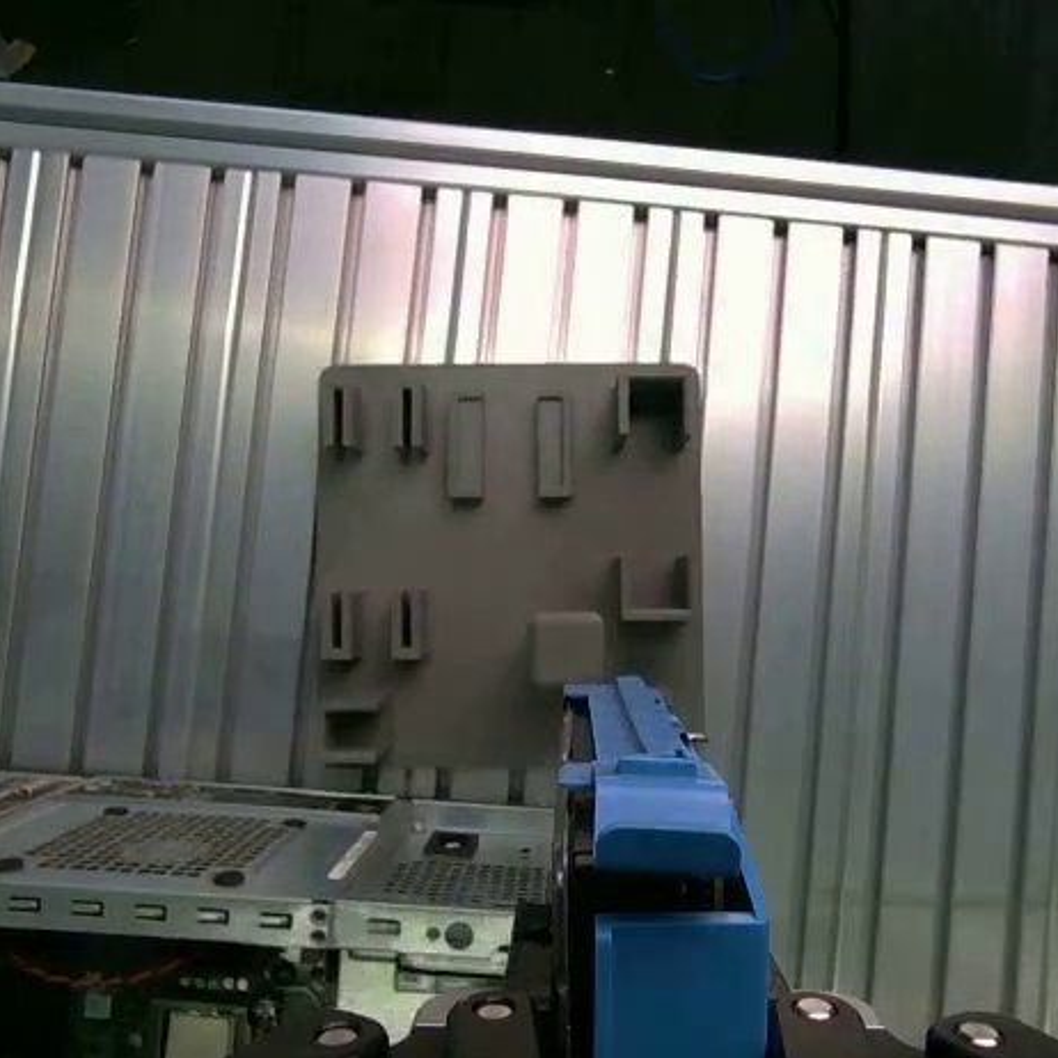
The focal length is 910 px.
**need width of the grey printed holder at column 502, row 573
1. 806mm 2. 410mm 3. 209mm**
3. 209mm

**Distance of the disk at column 656, row 917 from the lens?
1. 108mm 2. 31mm 3. 71mm 4. 47mm**
1. 108mm

**Of the grey printed holder at column 502, row 573 and the open computer case at column 195, row 862, which lies nearer to the camera?
1. the grey printed holder 2. the open computer case**
2. the open computer case

**How long would a straight line from the open computer case at column 195, row 862 to the disk at column 656, row 917 be?
1. 298mm 2. 167mm**
1. 298mm

